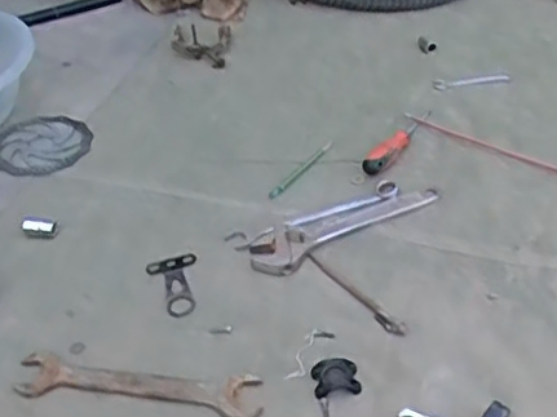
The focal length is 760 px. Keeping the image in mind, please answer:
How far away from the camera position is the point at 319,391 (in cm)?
81.2

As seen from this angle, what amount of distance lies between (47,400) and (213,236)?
0.301 meters

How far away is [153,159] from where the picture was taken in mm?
1152

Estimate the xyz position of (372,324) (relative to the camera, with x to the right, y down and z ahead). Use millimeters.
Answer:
(108, 133, 861)

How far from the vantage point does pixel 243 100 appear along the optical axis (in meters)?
1.297

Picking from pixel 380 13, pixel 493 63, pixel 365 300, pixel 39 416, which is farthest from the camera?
pixel 380 13

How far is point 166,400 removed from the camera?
802mm

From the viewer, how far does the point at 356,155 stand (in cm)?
114.3

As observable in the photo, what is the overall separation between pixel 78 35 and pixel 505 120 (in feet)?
2.585

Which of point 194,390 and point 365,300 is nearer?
point 194,390

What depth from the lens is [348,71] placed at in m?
1.346

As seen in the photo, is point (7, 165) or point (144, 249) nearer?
point (144, 249)

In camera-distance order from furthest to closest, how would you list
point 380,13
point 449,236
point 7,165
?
point 380,13 → point 7,165 → point 449,236

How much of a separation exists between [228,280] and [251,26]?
26.75 inches

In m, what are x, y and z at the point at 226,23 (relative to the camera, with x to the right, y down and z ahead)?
(-0.099, -0.355, 1.457)

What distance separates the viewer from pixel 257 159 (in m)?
1.139

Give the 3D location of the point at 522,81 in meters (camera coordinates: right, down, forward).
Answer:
(0.416, -0.216, 1.269)

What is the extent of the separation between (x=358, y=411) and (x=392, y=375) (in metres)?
0.059

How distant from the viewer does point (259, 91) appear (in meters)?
1.313

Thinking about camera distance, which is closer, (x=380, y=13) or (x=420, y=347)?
(x=420, y=347)

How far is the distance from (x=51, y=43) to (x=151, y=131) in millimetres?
330

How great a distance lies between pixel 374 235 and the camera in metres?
1.013

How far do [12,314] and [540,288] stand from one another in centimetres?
64.4
